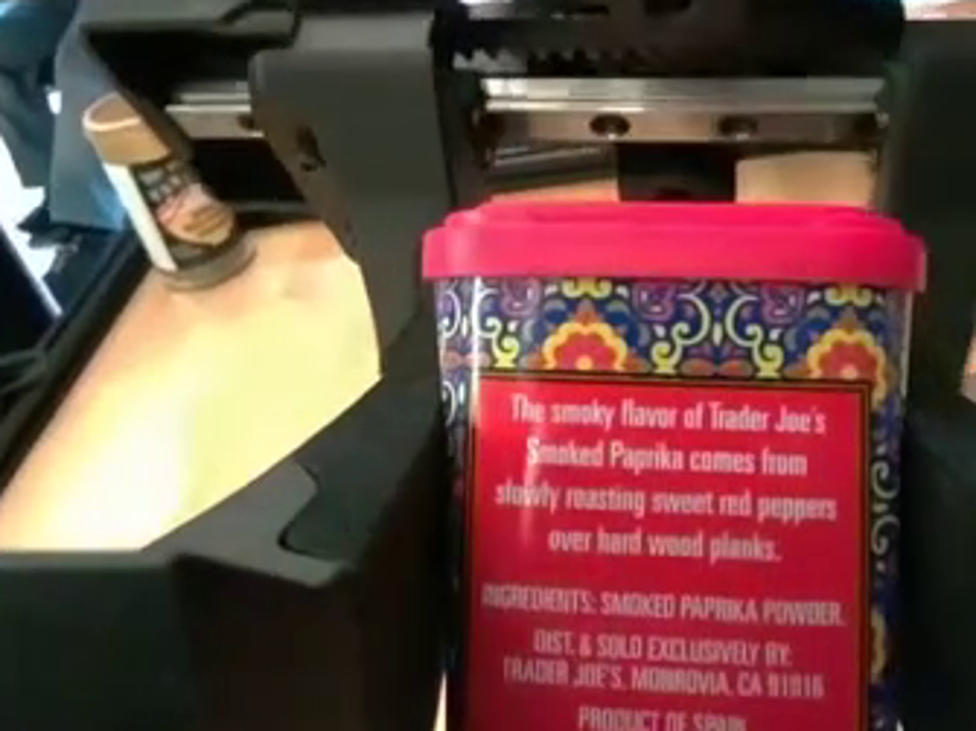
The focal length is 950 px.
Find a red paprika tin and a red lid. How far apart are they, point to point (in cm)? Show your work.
Red paprika tin: at (674, 336), depth ≈ 8.1 cm
Red lid: at (665, 243), depth ≈ 8.1 cm
Offset in the image plane ≈ 0.8 cm
Depth offset = 8.1 - 8.1 = 0.0 cm
Straight-line distance = √(offset in the image plane² + depth offset²) = √(0.8² + 0.0²) = 0.8 cm
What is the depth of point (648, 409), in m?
0.08
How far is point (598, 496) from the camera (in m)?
0.08
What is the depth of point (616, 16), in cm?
13.5
